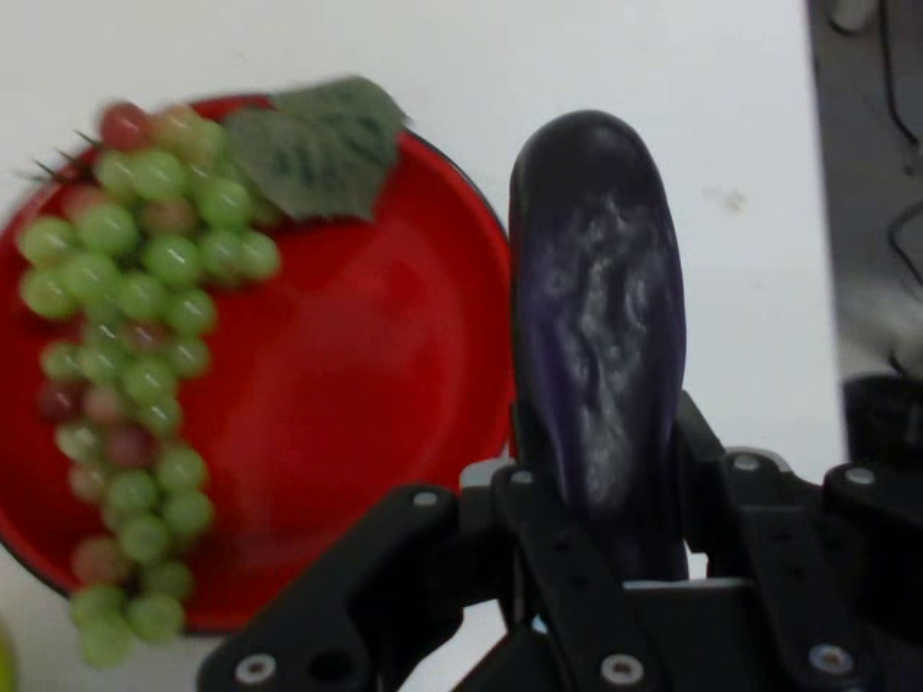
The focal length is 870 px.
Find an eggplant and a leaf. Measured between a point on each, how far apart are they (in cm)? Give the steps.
Eggplant: at (597, 273), depth: about 17.5 cm
Leaf: at (319, 154), depth: about 38.8 cm
Gap in the image plane: about 11.4 cm
Depth gap = 38.8 - 17.5 = 21.3 cm
Total distance = sqrt(gap in the image plane^2 + depth gap^2) = sqrt(11.4^2 + 21.3^2) = 24.2 cm
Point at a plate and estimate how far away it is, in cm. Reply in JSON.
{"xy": [361, 378], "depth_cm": 40.5}
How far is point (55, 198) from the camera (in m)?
0.388
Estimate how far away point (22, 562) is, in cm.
33.9
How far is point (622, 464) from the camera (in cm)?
16.8
